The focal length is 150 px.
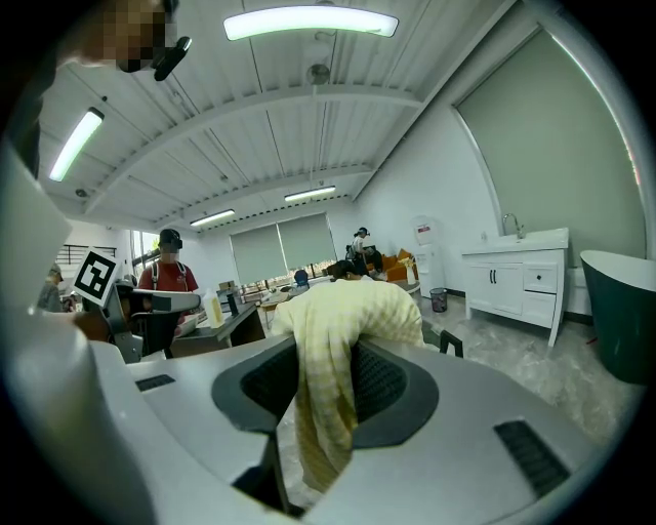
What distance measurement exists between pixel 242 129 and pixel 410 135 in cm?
250.4

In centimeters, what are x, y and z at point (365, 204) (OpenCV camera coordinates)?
(109.0, -161.8, 427.0)

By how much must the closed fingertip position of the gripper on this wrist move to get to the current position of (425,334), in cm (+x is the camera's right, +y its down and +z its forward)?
(46.0, 29.0, 49.9)

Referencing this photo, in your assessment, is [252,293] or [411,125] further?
[252,293]

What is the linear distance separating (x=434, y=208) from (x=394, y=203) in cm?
105.2

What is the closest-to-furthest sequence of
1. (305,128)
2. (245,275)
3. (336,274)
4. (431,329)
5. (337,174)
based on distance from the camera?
(431,329), (336,274), (305,128), (337,174), (245,275)

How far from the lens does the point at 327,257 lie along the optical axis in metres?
4.753

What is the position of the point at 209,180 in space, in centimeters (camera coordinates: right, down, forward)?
(-212.8, -143.6, 221.9)

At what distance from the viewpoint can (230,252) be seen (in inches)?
174.31

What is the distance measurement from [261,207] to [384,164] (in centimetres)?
336.8

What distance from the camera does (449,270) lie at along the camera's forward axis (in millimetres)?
1986

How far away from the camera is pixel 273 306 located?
251.5cm

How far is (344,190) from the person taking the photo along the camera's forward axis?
4.348 metres

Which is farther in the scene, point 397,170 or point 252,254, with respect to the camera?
point 252,254

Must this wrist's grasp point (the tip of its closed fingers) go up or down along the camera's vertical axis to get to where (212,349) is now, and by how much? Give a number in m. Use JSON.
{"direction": "down", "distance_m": 0.495}

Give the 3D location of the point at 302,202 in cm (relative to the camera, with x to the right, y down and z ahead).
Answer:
(-75.4, -176.8, 452.8)

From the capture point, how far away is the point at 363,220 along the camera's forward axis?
469.1cm

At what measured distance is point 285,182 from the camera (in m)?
2.930

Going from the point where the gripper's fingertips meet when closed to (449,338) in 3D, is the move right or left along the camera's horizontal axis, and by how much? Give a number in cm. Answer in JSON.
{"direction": "right", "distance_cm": 48.2}

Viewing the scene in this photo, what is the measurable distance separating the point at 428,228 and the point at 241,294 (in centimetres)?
520.2

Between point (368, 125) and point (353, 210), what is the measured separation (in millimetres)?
2918

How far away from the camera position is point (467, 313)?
130.4 cm

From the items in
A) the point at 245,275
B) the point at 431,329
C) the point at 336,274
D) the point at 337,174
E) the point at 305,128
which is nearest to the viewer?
the point at 431,329

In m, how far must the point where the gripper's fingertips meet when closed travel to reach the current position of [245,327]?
1.719

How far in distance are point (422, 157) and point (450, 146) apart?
0.530 metres

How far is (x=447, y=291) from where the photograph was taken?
6.836ft
